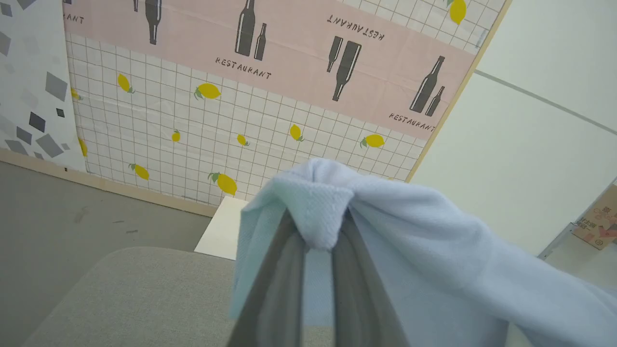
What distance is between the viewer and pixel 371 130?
82.0 cm

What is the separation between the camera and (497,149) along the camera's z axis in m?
1.041

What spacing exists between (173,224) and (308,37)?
860 millimetres

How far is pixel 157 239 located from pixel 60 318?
0.565m

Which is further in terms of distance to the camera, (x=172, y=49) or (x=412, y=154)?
(x=412, y=154)

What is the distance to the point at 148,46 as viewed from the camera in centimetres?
68.6

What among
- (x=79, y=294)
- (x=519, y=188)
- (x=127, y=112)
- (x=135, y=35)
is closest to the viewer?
(x=79, y=294)

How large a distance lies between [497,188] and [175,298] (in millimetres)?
1393

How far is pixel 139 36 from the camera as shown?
672 mm

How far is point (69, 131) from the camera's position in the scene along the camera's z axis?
2.677 feet

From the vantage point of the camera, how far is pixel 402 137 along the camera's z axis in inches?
32.84

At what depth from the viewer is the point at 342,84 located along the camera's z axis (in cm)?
74.7

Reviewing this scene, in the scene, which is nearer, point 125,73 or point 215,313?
point 215,313

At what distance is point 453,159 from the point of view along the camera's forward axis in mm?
1065

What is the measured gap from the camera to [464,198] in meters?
1.172

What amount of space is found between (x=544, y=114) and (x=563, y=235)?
849 mm

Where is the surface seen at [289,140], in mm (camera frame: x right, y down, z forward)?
(-70, -87, 838)

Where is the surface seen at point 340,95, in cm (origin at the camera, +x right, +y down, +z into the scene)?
(10.2, -22.4, 76.5)

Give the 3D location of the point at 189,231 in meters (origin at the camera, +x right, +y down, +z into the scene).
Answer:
(-0.480, 0.270, 0.926)

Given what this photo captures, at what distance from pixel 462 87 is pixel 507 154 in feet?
1.794

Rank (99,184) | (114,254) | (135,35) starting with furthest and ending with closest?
(99,184), (135,35), (114,254)

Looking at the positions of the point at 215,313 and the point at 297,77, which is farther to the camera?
the point at 297,77

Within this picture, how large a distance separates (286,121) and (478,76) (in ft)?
2.501
